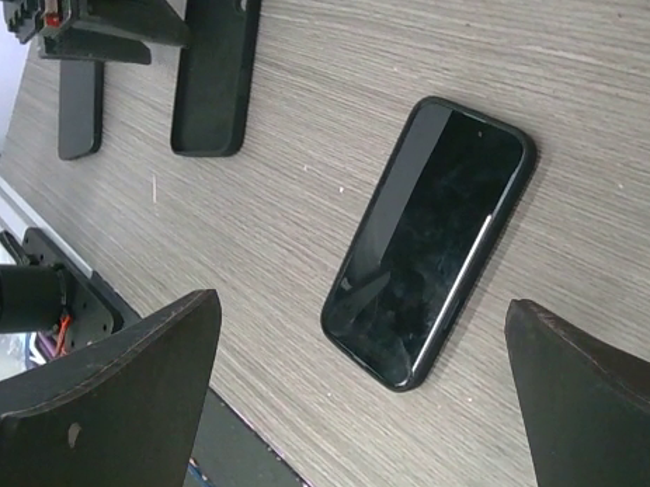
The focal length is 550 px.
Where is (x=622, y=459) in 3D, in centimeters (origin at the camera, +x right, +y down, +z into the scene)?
(4.4, 3.2, 7.8)

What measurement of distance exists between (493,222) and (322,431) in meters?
0.167

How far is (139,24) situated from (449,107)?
0.222 m

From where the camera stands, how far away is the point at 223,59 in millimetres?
415

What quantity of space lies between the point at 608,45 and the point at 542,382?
0.636 ft

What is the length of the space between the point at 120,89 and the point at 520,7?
376 mm

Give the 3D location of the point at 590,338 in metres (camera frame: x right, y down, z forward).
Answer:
(0.053, 0.019, 0.106)

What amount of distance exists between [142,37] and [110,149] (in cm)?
16.6

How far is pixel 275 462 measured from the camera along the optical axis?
0.357 m

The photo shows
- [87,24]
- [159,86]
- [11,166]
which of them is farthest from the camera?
[11,166]

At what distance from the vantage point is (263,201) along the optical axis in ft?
1.253

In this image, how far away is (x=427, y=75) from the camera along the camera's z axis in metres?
0.303

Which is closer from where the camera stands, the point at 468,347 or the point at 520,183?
the point at 520,183

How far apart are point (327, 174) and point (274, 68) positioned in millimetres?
95

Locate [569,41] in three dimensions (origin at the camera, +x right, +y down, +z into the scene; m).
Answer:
(0.117, -0.097, 0.253)

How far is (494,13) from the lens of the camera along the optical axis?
27.9 centimetres

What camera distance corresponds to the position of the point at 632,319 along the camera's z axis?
22.7cm

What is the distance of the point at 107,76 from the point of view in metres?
0.531

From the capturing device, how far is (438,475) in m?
0.282

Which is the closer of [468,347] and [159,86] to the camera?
[468,347]

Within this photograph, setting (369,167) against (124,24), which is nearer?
(369,167)

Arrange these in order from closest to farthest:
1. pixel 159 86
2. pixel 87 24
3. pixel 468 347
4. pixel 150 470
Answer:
1. pixel 150 470
2. pixel 468 347
3. pixel 87 24
4. pixel 159 86

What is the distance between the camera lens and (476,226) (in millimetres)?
266
